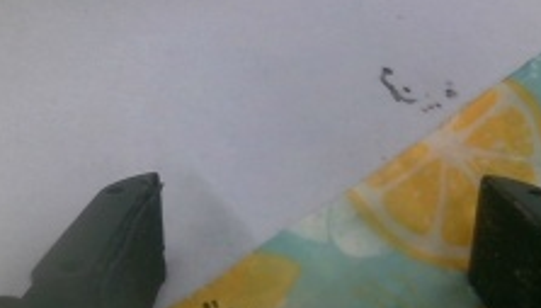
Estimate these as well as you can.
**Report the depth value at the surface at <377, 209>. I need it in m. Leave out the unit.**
0.113

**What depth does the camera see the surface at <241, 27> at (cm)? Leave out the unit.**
14.2

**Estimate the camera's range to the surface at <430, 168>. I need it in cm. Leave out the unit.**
11.7

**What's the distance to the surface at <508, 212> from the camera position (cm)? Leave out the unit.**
8.1

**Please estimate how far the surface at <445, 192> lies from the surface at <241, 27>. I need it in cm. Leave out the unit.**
6.8

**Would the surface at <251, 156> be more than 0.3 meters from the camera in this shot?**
no

